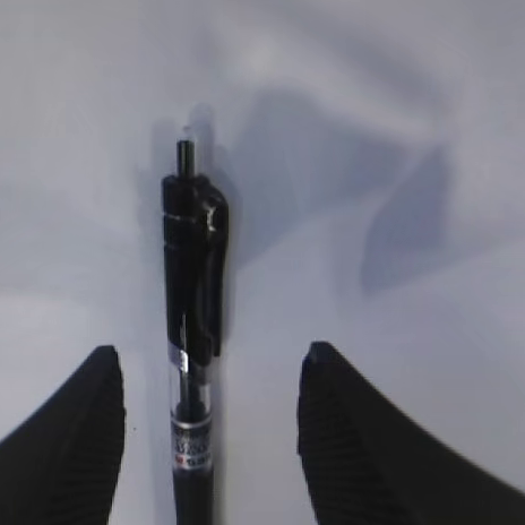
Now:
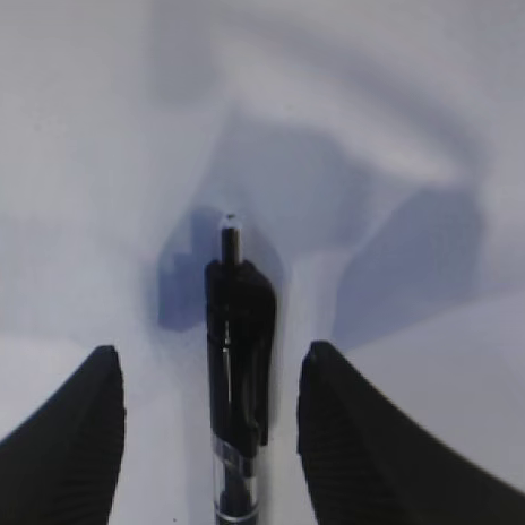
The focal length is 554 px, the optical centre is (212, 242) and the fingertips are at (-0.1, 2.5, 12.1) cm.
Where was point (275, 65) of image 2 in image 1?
out of view
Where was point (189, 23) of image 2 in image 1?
out of view
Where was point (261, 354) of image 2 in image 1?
[215, 265]
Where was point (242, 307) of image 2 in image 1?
[197, 217]
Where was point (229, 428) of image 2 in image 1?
[184, 337]
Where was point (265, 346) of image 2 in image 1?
[218, 257]
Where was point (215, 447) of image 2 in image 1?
[171, 355]
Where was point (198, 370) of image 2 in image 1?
[156, 284]
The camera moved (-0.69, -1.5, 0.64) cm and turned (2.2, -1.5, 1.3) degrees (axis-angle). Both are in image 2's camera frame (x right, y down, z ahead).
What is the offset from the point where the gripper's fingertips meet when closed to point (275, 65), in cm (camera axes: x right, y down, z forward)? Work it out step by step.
Match in image 1: out of view, so can't triangulate
Estimated depth ≈ 11.0 cm
Right of the camera = (x - centre x) * depth / focal length = (275 - 212) * 11.0 / 554 = 1.3 cm
Down from the camera = (y - centre y) * depth / focal length = (65 - 242) * 11.0 / 554 = -3.5 cm
From the fingertips = (right, down, depth) - fingertips = (1.3, -3.5, 11.0) - (-0.1, 2.5, 12.1) = (1.4, -6.0, -1.1) cm
If I closed now, would that point be between the fingertips? no
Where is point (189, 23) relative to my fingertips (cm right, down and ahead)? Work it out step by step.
Match in image 1: out of view, so can't triangulate
Estimated depth ≈ 11.0 cm
Right of the camera = (x - centre x) * depth / focal length = (189 - 212) * 11.0 / 554 = -0.5 cm
Down from the camera = (y - centre y) * depth / focal length = (23 - 242) * 11.0 / 554 = -4.3 cm
From the fingertips = (right, down, depth) - fingertips = (-0.5, -4.3, 11.0) - (-0.1, 2.5, 12.1) = (-0.4, -6.8, -1.1) cm
If I closed now, would that point be between the fingertips? no
